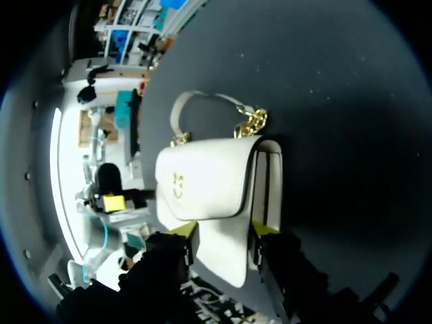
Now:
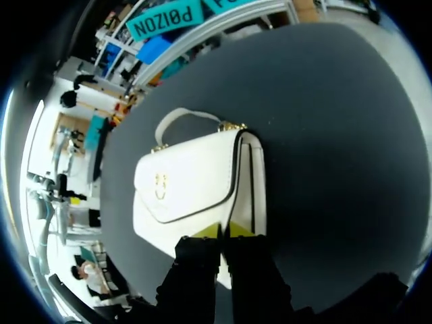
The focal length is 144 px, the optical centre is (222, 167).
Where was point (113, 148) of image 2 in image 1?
[153, 92]
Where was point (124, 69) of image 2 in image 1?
[140, 44]
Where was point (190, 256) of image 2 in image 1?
on the gripper
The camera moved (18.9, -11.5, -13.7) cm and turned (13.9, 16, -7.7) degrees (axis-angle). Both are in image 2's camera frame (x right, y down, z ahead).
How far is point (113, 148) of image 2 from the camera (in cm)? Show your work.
Match in image 1: (153, 92)
Lens distortion: too large to triangulate
Estimated depth ~ 53.8 cm
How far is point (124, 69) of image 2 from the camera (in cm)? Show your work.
Match in image 1: (140, 44)
Lens distortion: too large to triangulate
Estimated depth ~ 123.9 cm
